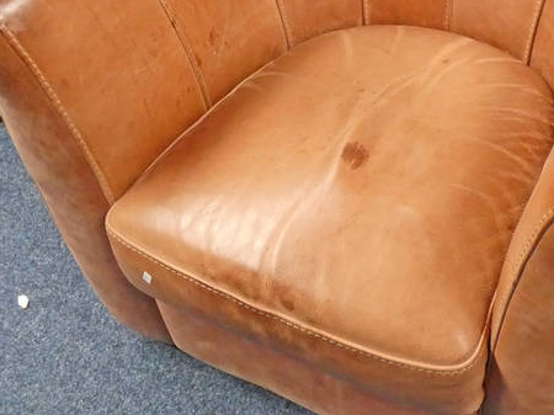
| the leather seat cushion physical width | 55 cm. |
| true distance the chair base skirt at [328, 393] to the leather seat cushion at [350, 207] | 26 cm. |
